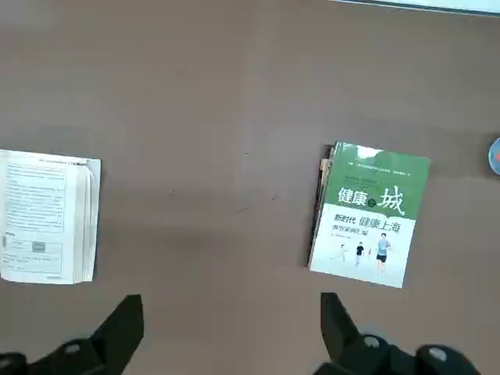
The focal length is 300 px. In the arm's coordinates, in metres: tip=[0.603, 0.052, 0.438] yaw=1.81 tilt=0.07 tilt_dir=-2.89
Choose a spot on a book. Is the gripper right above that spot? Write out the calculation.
Book: at (370, 191)
Spot straight below the gripper: (247, 206)
Gap right in the picture: about 0.221 m
Gap up in the picture: about 0.031 m
Picture right, in the arm's axes = (cos(yaw), sin(yaw)) = (cos(1.81), sin(1.81)) = (-0.237, 0.972)
Picture up, in the arm's axes = (-sin(yaw), cos(yaw)) = (-0.972, -0.237)
Move = gap right * picture right + gap up * picture up = 0.221 * (-0.237, 0.972) + 0.031 * (-0.972, -0.237) = (-0.083, 0.207) m
New position = tip + move = (0.603, 0.052) + (-0.083, 0.207) = (0.520, 0.259) m
Length of the move = sqrt((-0.083)^2 + 0.207^2) = 0.223 m
Lined up (within 0.02 m)? 0.223 >= 0.02, so no
